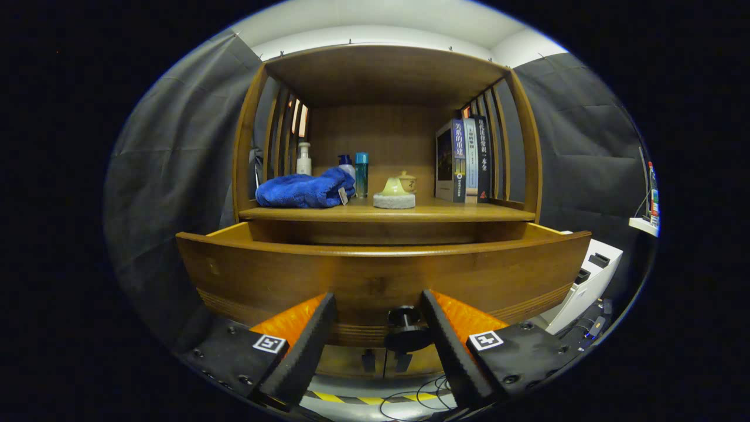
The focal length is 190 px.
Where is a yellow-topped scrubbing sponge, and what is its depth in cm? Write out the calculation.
Position in the image: (394, 196)
Endpoints: (378, 193), (413, 193)
Size in the image = 413 - 378 = 35 px
Actual size ≈ 6.3 cm
Distance from the camera = focal length × actual size / size in the image = 190 × 6.3 / 35 = 34.2 cm
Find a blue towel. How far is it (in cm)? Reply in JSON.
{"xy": [304, 190], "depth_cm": 30.6}
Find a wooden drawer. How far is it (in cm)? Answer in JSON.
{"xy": [381, 275], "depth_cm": 14.1}
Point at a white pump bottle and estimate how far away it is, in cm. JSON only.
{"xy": [303, 159], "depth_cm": 50.5}
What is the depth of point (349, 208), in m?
0.335
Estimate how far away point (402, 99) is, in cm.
52.3
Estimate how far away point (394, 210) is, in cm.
31.1
